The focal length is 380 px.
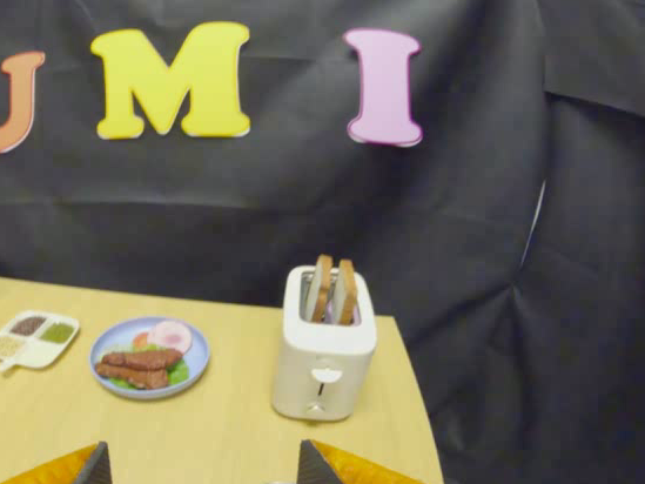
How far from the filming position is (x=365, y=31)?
739mm

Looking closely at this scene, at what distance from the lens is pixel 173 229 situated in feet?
2.790

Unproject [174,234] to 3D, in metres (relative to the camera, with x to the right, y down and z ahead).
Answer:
(-0.343, -0.025, 0.854)

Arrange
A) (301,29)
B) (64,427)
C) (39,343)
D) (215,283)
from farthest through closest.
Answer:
(215,283)
(301,29)
(39,343)
(64,427)

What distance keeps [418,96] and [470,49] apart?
0.740 ft

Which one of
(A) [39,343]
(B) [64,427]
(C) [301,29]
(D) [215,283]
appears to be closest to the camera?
(B) [64,427]

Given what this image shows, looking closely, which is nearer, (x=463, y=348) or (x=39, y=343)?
(x=39, y=343)

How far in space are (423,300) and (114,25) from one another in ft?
3.514

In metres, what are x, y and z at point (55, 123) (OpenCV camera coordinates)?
(-0.605, -0.356, 0.725)

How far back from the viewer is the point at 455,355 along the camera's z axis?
3.377ft

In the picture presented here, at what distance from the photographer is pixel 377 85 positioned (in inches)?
30.90

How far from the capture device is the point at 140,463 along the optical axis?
0.339 meters

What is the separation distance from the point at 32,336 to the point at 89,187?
1.500 feet

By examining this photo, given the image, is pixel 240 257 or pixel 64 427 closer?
pixel 64 427

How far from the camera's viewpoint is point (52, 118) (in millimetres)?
718

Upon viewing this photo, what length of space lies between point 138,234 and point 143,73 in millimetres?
445

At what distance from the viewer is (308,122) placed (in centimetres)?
80.4

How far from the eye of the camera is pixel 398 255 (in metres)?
0.926

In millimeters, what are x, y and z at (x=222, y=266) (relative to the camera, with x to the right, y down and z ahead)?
(-237, 65, 894)

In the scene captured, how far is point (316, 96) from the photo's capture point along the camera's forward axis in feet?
2.580

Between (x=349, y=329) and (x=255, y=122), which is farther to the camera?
(x=255, y=122)

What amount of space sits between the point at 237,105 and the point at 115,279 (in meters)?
0.581

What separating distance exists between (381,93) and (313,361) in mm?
665
